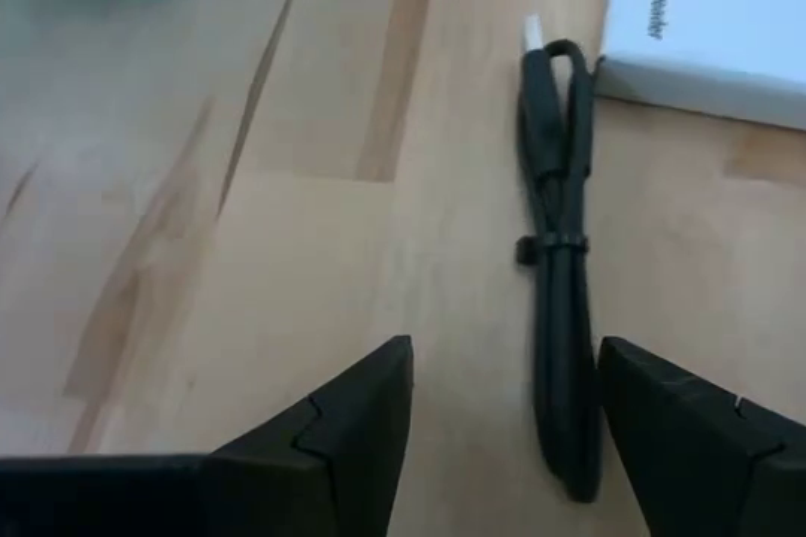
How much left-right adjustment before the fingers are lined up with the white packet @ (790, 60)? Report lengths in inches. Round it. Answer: Right by 3 inches.
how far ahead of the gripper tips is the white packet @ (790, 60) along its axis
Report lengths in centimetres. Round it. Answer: Approx. 4 centimetres.
